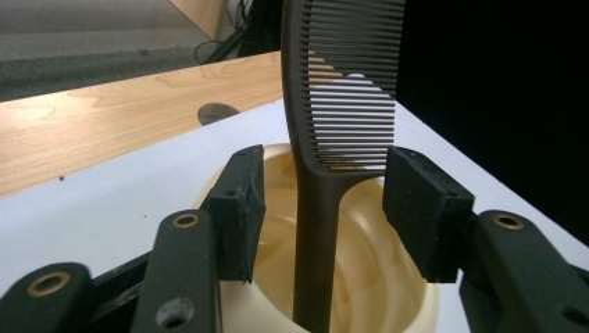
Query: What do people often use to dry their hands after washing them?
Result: A towel.
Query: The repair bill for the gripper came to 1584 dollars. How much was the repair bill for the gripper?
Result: The repair bill was 1584 dollars.
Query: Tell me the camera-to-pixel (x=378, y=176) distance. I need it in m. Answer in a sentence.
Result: Pixel (x=378, y=176) lies at roughly 0.13 m from the camera.
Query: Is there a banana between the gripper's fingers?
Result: No, there isn't.
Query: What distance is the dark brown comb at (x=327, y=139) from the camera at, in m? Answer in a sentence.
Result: The dark brown comb at (x=327, y=139) appears at a camera distance of 0.12 m.
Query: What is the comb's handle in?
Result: A cream-coloured round container.
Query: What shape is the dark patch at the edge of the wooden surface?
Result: The dark patch looks oval.
